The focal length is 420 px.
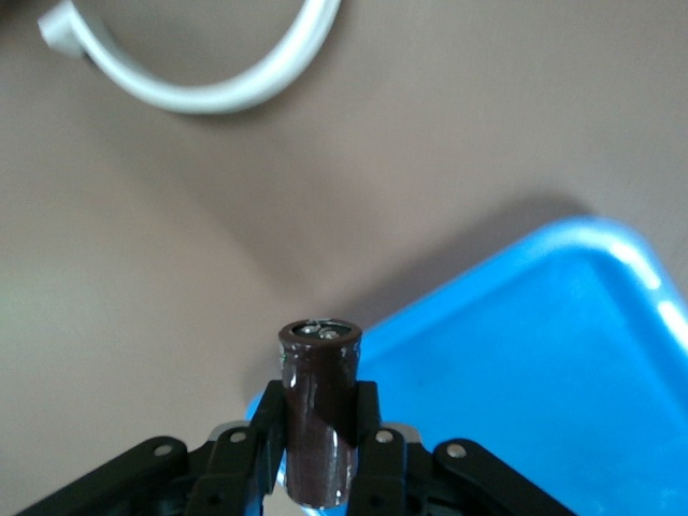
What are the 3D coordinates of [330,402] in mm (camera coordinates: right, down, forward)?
(-5, 45, 133)

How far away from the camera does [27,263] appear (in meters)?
0.309

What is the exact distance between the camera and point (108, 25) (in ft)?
0.799

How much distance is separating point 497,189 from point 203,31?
0.186 m

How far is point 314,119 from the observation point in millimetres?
234

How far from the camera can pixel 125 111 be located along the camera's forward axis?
25.6 centimetres

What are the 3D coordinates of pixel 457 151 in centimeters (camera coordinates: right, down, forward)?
(5.9, -6.0, 22.5)

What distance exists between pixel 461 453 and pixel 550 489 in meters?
0.220

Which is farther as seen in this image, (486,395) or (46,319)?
(46,319)

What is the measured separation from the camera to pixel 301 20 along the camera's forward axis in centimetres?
19.9

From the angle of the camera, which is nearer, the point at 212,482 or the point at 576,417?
the point at 212,482

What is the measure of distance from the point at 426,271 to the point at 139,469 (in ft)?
0.599

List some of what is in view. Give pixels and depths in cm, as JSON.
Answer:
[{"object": "tray", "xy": [538, 367], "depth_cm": 24.9}, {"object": "dark brown electrolytic capacitor", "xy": [319, 376], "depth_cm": 13.1}]

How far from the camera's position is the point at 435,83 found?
216mm

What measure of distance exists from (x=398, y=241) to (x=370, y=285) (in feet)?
0.109

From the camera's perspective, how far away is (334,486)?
139 millimetres

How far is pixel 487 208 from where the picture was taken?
230 millimetres

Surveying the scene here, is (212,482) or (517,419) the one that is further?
(517,419)
